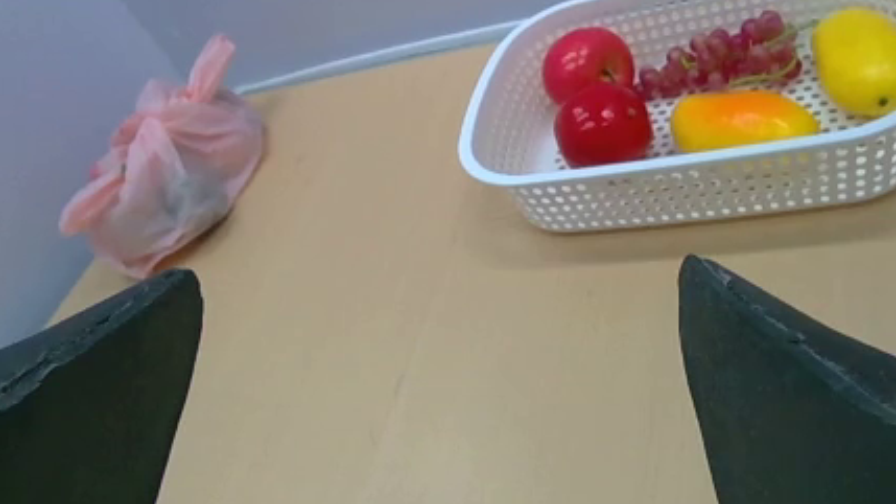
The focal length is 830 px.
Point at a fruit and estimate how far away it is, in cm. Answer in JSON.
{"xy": [867, 63], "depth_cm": 56.4}
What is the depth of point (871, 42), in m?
0.574
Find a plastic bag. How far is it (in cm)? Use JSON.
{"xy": [184, 153], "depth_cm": 89.7}
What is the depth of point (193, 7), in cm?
109.8
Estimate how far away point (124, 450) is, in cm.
11.7
